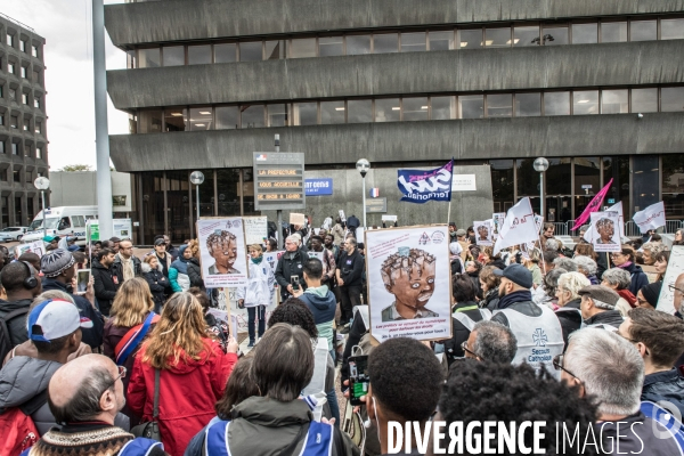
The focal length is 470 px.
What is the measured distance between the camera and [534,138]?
2550 centimetres

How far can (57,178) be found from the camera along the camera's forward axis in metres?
44.0

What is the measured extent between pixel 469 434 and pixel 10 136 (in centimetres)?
6692

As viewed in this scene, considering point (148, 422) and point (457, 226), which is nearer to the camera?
point (148, 422)

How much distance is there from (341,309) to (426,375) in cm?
848

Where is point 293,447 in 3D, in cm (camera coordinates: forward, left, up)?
(213, 22, -100)

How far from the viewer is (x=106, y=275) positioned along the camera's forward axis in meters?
7.61

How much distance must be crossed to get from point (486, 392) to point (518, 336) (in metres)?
2.61

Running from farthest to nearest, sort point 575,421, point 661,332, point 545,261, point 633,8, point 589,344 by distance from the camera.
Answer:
point 633,8, point 545,261, point 661,332, point 589,344, point 575,421

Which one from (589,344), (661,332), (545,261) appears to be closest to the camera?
(589,344)

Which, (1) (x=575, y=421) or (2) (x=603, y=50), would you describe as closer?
(1) (x=575, y=421)

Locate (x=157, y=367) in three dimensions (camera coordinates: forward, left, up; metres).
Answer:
(3.31, 1.31, -0.99)

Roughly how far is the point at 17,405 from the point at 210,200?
85.4 feet

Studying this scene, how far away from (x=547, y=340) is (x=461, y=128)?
2314 cm

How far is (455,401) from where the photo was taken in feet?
5.18

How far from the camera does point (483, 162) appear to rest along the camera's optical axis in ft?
86.7

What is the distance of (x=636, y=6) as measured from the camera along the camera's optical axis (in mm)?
24359

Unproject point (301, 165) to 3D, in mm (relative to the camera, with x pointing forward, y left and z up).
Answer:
(13828, 1202, 1845)

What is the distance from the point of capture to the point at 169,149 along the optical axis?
27.3 meters

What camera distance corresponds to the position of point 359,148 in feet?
85.7

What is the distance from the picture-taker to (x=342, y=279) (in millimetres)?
10125

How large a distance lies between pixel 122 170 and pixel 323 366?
27.8 metres
